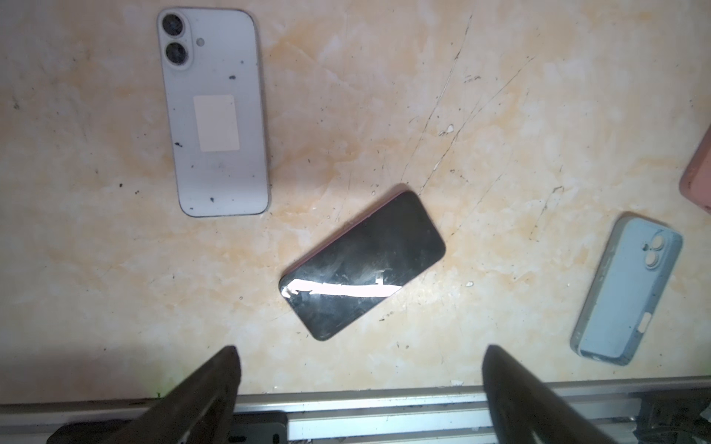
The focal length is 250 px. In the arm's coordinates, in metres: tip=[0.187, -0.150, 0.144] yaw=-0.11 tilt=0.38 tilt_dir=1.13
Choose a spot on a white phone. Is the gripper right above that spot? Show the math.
White phone: at (215, 115)
Going straight down, the gripper lands at: (339, 264)
Offset right in the image ~ -0.095 m
Offset up in the image ~ 0.116 m
Image right, in the arm's axes = (cos(yaw), sin(yaw)) = (cos(-0.11), sin(-0.11)) = (0.994, -0.110)
Image up, in the arm's axes = (-sin(yaw), cos(yaw)) = (0.110, 0.994)
Move = offset right * image right + offset up * image up = -0.095 * (0.994, -0.110) + 0.116 * (0.110, 0.994) = (-0.082, 0.126) m
Target = tip + move = (0.187, -0.150) + (-0.082, 0.126) = (0.105, -0.024) m
Distance to move = sqrt((-0.082)**2 + 0.126**2) = 0.150 m
Lined up (within 0.02 m)? 0.150 >= 0.02, so no
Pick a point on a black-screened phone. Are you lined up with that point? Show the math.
Black-screened phone: at (361, 265)
Going straight down, the gripper lands at: (339, 264)
Offset right in the image ~ 0.020 m
Offset up in the image ~ -0.002 m
Image right, in the arm's axes = (cos(yaw), sin(yaw)) = (cos(-0.11), sin(-0.11)) = (0.994, -0.110)
Image up, in the arm's axes = (-sin(yaw), cos(yaw)) = (0.110, 0.994)
Move = offset right * image right + offset up * image up = 0.020 * (0.994, -0.110) + (-0.002) * (0.110, 0.994) = (0.020, -0.004) m
Target = tip + move = (0.187, -0.150) + (0.020, -0.004) = (0.207, -0.154) m
Distance to move = sqrt(0.020**2 + (-0.004)**2) = 0.02040 m
Lined up (within 0.02 m)? 0.02040 >= 0.02, so no
